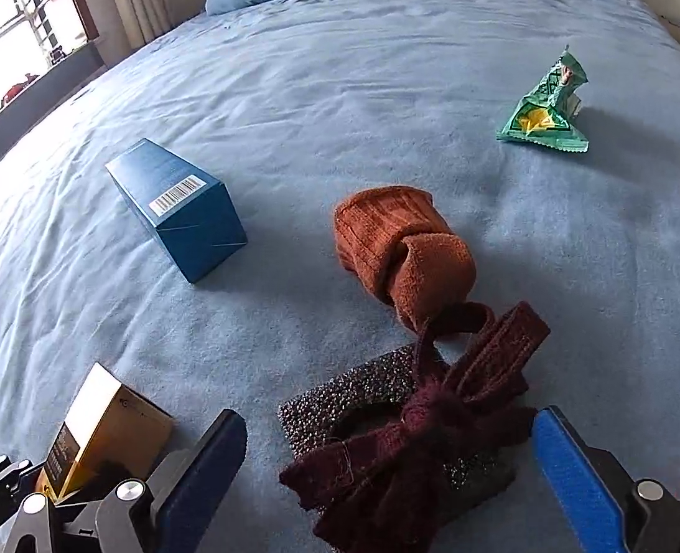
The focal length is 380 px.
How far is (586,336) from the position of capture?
0.476 feet

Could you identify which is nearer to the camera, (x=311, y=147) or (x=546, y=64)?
(x=311, y=147)

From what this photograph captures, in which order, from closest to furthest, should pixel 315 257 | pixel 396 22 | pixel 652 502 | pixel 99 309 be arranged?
pixel 652 502
pixel 315 257
pixel 99 309
pixel 396 22

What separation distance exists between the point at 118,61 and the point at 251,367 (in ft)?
7.57

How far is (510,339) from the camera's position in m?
0.11

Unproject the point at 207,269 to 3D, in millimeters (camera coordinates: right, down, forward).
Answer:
(-80, -5, 222)

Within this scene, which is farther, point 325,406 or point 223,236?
point 223,236

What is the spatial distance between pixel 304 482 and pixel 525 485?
0.269 feet

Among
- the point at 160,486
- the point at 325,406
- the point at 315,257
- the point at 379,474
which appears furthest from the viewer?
the point at 315,257

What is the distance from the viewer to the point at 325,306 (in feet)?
0.61

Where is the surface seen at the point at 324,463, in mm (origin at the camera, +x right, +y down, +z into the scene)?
(-6, 53, 100)

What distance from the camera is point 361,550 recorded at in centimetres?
8.6

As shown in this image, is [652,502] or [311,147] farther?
[311,147]

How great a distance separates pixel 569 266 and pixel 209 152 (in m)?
0.31

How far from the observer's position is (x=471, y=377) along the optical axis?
112 millimetres

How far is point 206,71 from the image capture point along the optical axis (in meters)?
0.56

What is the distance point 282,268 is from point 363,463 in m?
0.13

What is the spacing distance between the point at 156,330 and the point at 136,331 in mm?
18

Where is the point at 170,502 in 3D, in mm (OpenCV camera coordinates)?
(-40, 49, 68)

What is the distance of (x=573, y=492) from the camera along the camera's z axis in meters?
0.07

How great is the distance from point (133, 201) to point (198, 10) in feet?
7.64

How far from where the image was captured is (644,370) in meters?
0.13

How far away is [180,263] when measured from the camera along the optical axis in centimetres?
20.7
